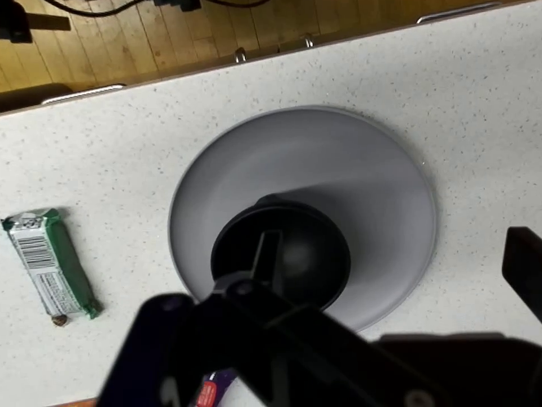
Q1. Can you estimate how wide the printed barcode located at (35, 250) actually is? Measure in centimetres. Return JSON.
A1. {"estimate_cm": 2.8}

